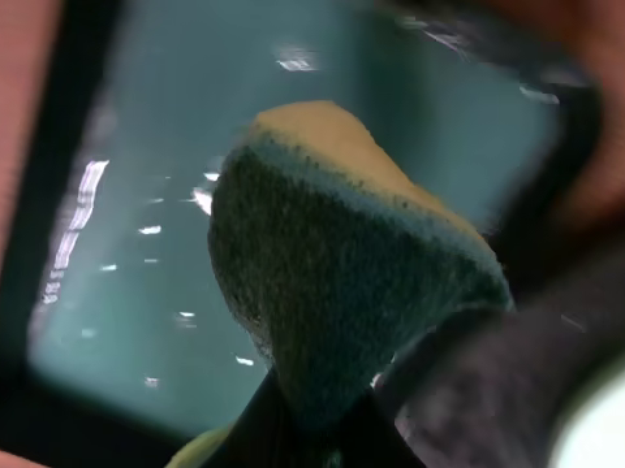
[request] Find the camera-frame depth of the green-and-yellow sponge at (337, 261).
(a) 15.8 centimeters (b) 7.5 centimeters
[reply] (b) 7.5 centimeters
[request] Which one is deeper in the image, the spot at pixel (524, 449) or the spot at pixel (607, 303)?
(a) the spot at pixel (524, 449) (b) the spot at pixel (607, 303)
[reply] (a) the spot at pixel (524, 449)
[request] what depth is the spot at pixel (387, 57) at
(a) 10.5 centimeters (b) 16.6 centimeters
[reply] (b) 16.6 centimeters
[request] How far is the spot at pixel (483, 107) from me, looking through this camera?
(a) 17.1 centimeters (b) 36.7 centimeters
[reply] (a) 17.1 centimeters
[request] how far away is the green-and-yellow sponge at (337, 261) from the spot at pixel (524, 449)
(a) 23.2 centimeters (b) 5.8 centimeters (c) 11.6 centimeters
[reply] (a) 23.2 centimeters
